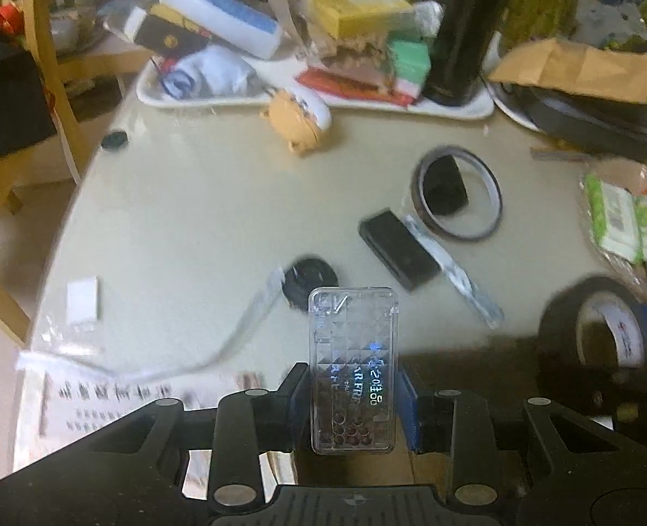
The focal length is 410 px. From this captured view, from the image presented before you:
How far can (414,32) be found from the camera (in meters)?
0.42

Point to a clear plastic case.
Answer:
(353, 366)

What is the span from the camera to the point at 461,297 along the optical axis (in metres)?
0.31

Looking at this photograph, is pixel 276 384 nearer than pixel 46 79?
Yes

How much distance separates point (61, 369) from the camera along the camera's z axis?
244 mm

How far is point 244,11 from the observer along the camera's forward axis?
1.399 ft

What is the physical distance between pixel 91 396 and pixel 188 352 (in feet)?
0.26

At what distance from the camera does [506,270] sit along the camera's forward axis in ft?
1.08

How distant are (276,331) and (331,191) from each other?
141 millimetres

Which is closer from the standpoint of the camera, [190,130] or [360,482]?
[360,482]

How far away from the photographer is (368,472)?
0.23 meters

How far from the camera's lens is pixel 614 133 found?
379mm

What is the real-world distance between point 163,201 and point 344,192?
163mm

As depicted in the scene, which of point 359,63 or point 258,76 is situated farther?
point 258,76

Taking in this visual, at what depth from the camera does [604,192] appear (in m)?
0.35

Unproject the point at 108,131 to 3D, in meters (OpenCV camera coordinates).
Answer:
(-0.240, -0.146, 0.391)

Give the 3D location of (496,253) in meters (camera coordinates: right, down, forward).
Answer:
(0.152, -0.009, 0.338)

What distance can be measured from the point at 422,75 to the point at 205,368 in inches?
14.45
